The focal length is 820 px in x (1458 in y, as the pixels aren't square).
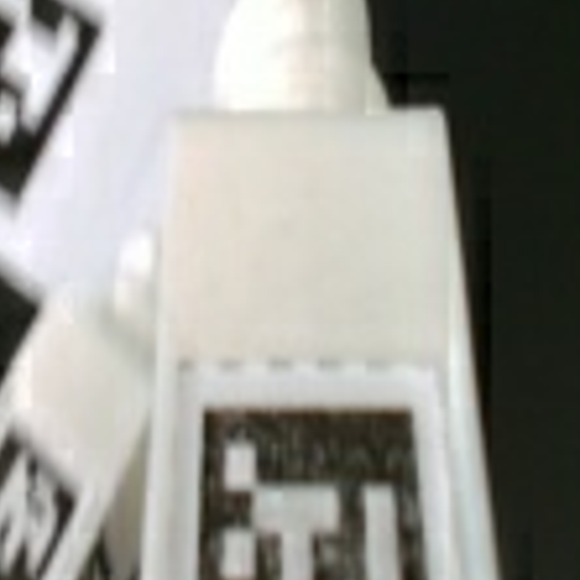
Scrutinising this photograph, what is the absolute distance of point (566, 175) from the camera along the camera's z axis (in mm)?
261

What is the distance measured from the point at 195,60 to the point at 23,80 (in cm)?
5.5

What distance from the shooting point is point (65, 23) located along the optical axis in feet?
0.883

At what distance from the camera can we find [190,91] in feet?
0.858

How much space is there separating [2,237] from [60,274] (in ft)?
0.063

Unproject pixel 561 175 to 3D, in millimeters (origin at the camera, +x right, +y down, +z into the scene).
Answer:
(84, -20, 261)

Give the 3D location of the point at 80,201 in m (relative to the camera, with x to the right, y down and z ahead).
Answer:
(-0.063, -0.015, 0.244)

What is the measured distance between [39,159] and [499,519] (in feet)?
0.477

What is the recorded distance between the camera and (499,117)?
267 millimetres

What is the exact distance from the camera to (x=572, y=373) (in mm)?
236

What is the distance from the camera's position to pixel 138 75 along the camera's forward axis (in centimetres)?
26.3

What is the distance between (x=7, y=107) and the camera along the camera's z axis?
255 mm

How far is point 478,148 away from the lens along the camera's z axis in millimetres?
262

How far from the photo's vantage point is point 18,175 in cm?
24.6

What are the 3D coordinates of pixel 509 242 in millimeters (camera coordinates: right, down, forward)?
(65, -8, 250)

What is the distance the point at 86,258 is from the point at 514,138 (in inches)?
5.31
